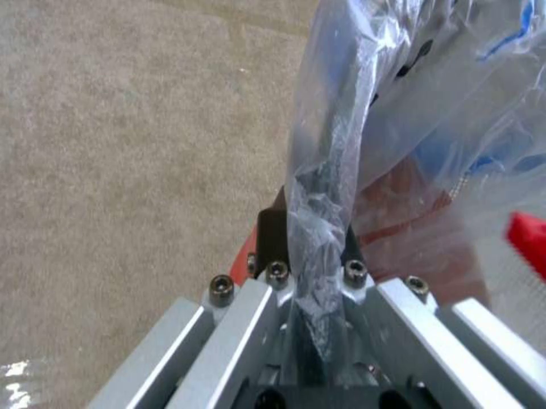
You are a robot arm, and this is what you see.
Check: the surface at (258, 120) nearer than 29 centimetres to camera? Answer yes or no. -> No.
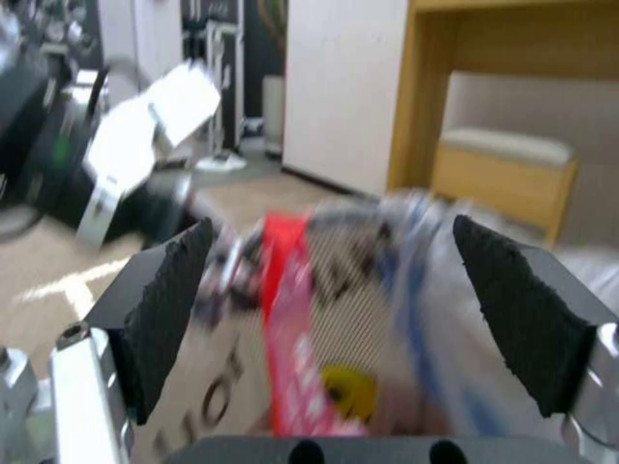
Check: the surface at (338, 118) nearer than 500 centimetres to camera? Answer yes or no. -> Yes.
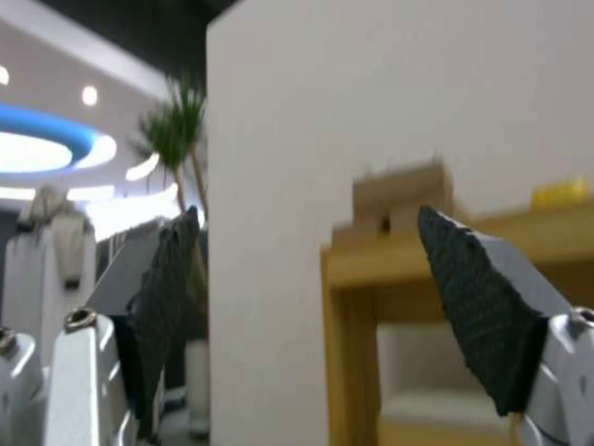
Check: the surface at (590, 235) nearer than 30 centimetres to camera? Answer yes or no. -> No.
